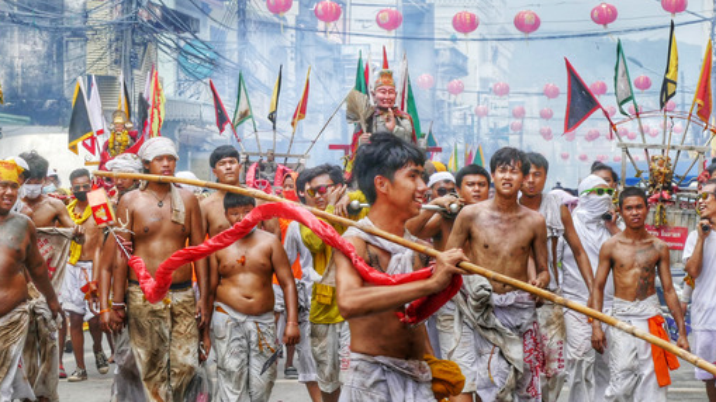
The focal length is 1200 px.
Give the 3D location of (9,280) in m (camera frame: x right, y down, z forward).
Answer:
(-2.41, 0.55, 8.32)

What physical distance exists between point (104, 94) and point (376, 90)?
26780 mm

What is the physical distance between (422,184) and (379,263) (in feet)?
1.18

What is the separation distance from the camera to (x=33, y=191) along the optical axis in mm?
10908

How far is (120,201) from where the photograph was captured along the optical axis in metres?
8.38

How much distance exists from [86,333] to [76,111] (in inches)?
236

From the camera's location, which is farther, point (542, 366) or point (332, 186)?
point (332, 186)

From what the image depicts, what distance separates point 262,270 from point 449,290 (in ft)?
12.6

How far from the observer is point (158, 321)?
8.20 meters

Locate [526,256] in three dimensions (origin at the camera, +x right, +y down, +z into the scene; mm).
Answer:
(1021, 336, 7263)

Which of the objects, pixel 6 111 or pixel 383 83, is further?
pixel 6 111

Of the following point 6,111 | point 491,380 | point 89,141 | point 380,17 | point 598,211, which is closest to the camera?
point 491,380

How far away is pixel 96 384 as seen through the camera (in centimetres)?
1197

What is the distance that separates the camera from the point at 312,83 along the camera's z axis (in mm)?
71026

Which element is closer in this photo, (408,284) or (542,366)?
(408,284)

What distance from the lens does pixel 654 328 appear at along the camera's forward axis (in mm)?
8415

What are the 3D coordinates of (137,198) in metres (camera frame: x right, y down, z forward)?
(-1.52, -0.01, 8.31)

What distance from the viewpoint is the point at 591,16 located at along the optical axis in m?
38.6

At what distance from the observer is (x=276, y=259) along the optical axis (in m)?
8.20

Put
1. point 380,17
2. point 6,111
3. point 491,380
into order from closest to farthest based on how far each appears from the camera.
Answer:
point 491,380 → point 6,111 → point 380,17

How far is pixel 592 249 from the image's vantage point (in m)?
10.0

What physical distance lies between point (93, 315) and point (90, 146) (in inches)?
84.8

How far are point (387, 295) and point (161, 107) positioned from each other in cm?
1206
